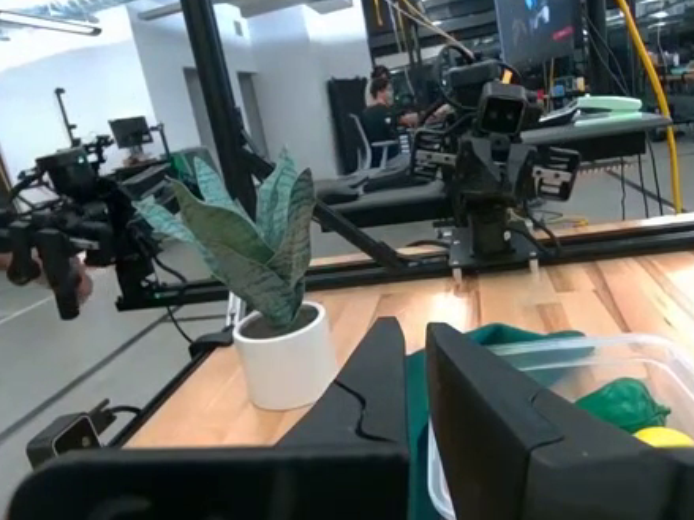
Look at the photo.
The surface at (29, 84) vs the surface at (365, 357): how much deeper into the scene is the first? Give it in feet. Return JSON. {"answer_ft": 15.1}
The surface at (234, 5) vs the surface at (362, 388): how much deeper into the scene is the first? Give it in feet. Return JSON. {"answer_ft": 15.7}
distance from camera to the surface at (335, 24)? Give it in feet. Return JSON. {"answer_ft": 16.2}
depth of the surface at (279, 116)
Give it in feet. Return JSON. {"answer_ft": 16.7}
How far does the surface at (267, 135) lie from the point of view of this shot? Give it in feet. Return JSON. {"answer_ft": 16.8}
